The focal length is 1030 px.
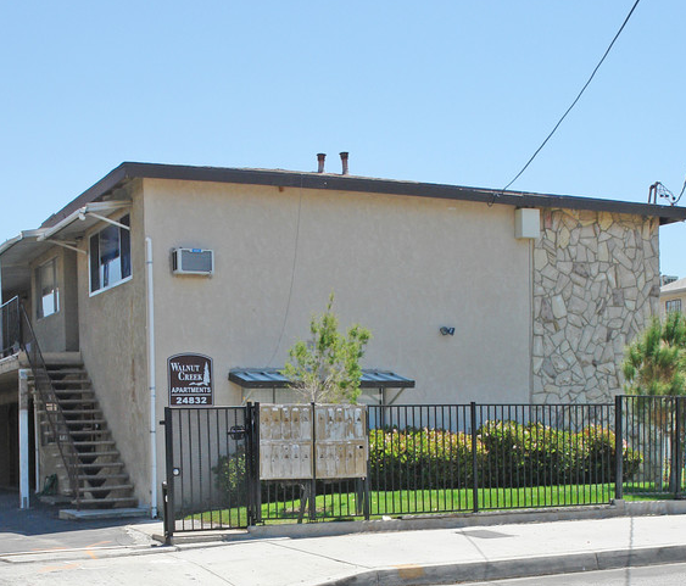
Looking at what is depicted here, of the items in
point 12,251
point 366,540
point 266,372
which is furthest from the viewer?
point 12,251

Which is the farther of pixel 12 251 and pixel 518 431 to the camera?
pixel 12 251

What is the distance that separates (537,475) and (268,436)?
16.2ft

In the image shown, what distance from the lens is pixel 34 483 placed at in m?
26.3

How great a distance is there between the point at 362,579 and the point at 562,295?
490 inches

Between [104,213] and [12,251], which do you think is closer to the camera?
[104,213]

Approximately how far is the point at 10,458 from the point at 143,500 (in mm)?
13889

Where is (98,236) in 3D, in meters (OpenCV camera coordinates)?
(-4.84, -1.11, 20.18)

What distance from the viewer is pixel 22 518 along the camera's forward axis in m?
17.5

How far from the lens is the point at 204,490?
17244mm

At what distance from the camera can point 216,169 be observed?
17.5 m

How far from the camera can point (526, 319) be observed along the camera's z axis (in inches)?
831

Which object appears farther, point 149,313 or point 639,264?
point 639,264

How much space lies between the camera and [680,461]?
52.0 ft

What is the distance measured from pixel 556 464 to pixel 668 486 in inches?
69.3

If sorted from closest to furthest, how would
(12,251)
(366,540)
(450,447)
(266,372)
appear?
(366,540) → (450,447) → (266,372) → (12,251)

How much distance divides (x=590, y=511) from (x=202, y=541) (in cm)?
569

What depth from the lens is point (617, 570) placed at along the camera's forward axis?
11.1 m

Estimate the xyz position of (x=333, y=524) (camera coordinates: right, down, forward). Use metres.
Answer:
(-0.13, 3.05, 13.50)

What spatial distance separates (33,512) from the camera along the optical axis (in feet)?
60.3

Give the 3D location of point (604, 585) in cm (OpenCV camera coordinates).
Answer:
(251, 280, 988)

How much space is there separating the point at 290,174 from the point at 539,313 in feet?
20.8

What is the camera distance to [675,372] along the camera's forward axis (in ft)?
59.4
